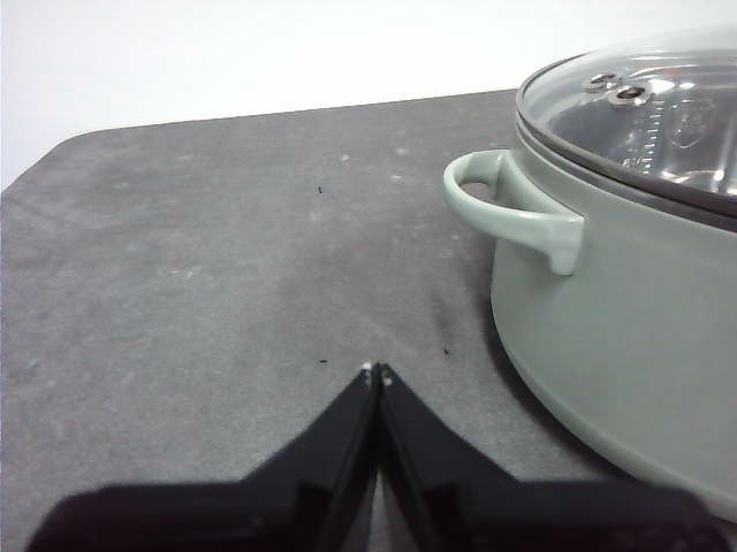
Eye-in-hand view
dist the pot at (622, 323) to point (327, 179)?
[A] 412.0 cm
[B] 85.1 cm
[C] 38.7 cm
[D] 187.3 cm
[C]
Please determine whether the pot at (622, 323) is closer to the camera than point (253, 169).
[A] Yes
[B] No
[A]
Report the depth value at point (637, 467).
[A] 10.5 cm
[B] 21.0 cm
[B]
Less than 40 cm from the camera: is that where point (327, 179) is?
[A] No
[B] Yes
[A]
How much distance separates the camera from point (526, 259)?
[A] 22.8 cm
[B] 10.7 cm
[A]
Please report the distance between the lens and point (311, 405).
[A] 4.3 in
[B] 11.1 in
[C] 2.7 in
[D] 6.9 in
[B]
